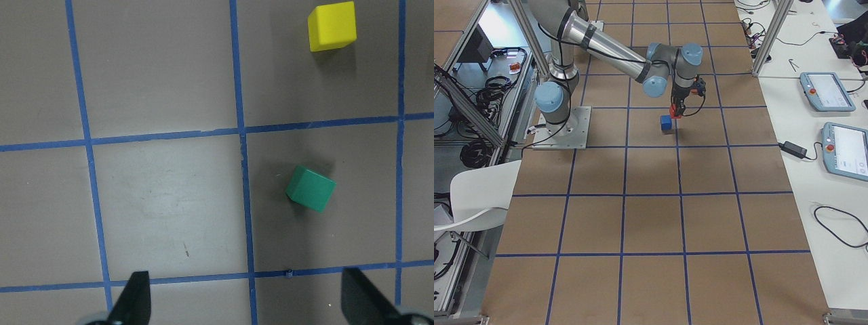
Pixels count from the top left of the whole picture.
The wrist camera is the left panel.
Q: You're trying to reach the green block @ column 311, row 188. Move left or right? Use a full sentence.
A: With the gripper as reference, the green block @ column 311, row 188 sits to the right.
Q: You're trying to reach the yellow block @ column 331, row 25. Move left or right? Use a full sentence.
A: With the gripper as reference, the yellow block @ column 331, row 25 sits to the right.
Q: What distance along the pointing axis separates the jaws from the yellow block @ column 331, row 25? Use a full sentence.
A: Measured along the approach axis, the fingertips are short of the yellow block @ column 331, row 25 by 11.0 inches.
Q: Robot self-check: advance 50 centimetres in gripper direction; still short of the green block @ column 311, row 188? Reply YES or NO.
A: NO.
